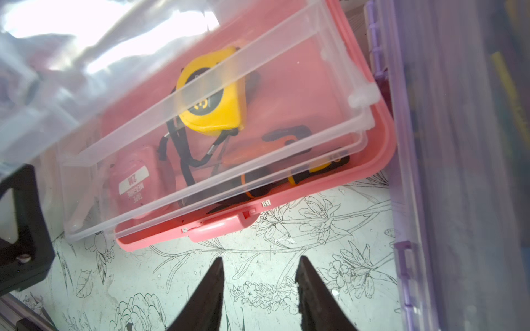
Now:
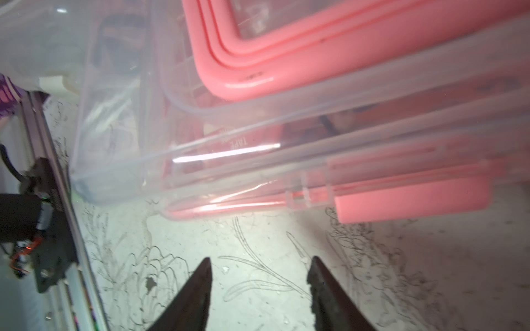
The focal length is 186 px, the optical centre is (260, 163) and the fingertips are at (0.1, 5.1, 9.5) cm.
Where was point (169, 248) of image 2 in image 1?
[128, 295]
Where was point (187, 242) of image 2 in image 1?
[134, 281]
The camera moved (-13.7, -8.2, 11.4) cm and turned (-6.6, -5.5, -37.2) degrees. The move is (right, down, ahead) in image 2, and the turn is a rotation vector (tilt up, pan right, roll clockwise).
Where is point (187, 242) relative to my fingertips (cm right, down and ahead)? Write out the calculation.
In image 1: (134, 281)
Lens distortion: small
Corrected for the turn = (134, 281) rotated by (6.6, 5.5, 37.2) degrees = (128, 165)
Disparity in y = 165 - 242 = -77 px
Pixels from centre = 165 - 163 = 2 px
Depth = (focal length · move down - pixels from centre · move ahead) / disparity = (186 · (-8.2) - 2 · 11.4) / (-77) = (-1525.2 - 22.8) / (-77) = -1548 / (-77) = 20.1 cm
Right of the camera ≈ -7.9 cm
Down from the camera ≈ 8.0 cm
Offset = (right, down, depth) - fingertips = (-7.9, 8.0, 20.1) - (0.1, 5.1, 9.5) = (-8.0, 2.9, 10.6) cm
Between the fingers? no
